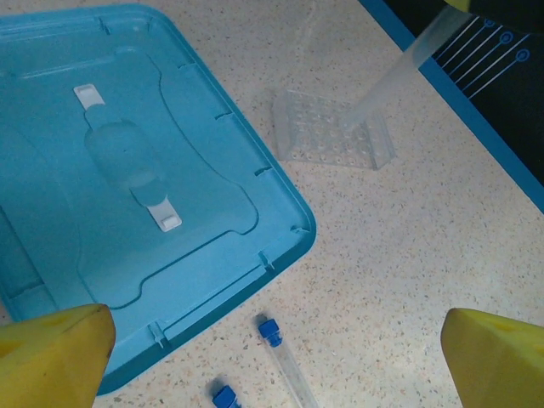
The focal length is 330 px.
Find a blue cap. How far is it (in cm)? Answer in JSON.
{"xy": [269, 329], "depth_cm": 27.2}
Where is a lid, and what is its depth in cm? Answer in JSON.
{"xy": [148, 206], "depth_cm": 28.4}
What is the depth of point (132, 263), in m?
0.261
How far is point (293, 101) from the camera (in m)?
0.409
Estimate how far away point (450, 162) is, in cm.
46.9
